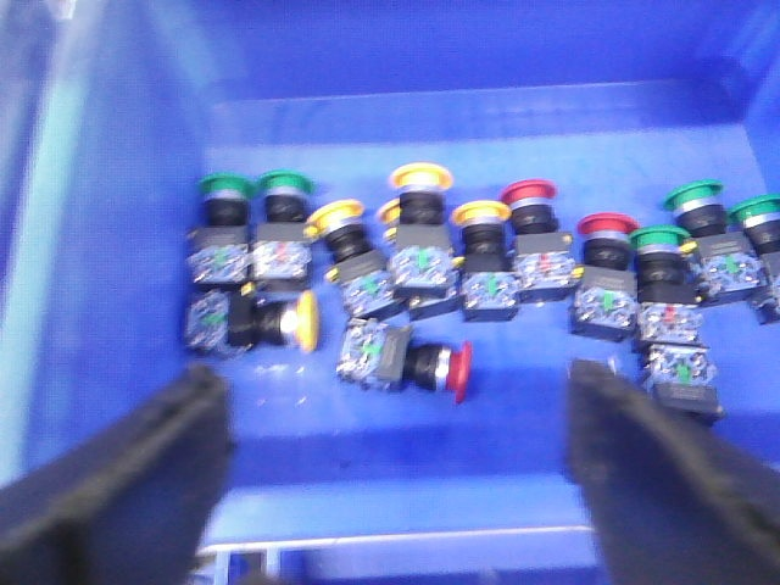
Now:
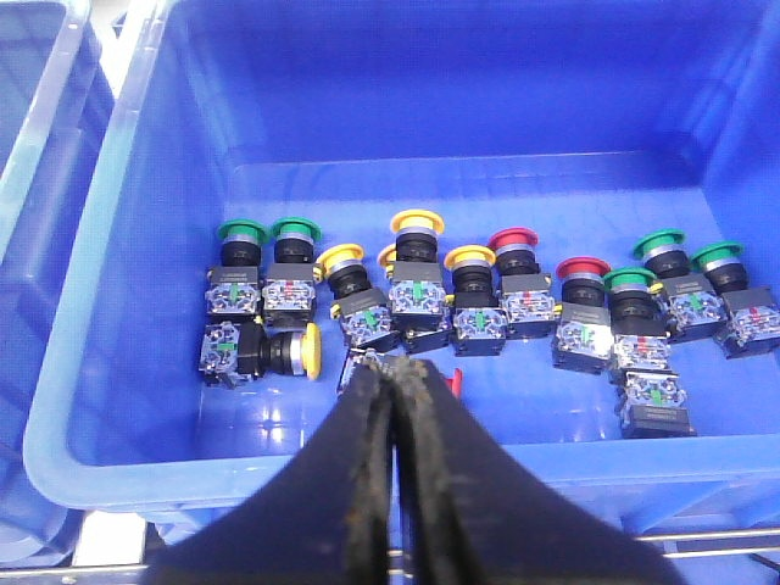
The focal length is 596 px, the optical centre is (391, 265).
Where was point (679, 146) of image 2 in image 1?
[720, 75]
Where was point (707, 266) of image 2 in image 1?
[747, 222]
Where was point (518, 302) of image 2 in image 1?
[534, 266]
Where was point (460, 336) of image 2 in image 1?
[469, 304]
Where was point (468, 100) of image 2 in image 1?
[482, 25]
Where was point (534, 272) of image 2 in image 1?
[552, 230]
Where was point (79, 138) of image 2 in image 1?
[21, 93]
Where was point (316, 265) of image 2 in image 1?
[310, 223]
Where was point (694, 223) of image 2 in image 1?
[733, 167]
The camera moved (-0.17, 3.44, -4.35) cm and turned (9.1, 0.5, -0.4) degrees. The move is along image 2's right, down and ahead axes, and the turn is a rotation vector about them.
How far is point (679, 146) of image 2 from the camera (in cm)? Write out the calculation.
Same point in image 1: (720, 75)
Lens distortion: small
With the camera's turn undone = (720, 75) rotated by (-9.1, -0.5, 0.4) degrees = (702, 178)
Shift in y = 178 − 146 = 32 px
Pixels from centre = 178 − 265 = -87 px
Depth = (focal length × move down − pixels from centre × move ahead) ÷ shift = (596 × 3.44 − (-87) × (-4.35)) ÷ 32 = (2050.24 − 378.45) ÷ 32 = 1671.79 ÷ 32 = 52.2 cm
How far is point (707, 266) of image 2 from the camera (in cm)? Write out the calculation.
Same point in image 1: (747, 222)
Lens distortion: small
With the camera's turn undone = (747, 222) rotated by (-9.1, -0.5, 0.4) degrees = (740, 319)
Shift in y = 319 − 266 = 53 px
Pixels from centre = 319 − 265 = 54 px
Depth = (focal length × move down − pixels from centre × move ahead) ÷ shift = (596 × 3.44 − 54 × (-4.35)) ÷ 53 = (2050.24 − (-234.9)) ÷ 53 = 2285.14 ÷ 53 = 43.1 cm
